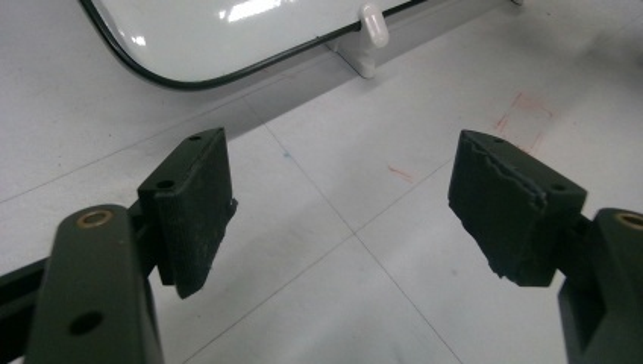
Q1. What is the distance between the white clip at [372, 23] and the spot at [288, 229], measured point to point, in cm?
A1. 11

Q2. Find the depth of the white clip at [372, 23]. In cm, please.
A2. 17

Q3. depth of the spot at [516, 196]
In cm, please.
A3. 8

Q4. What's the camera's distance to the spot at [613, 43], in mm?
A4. 262

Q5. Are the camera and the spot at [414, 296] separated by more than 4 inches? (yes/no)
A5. yes

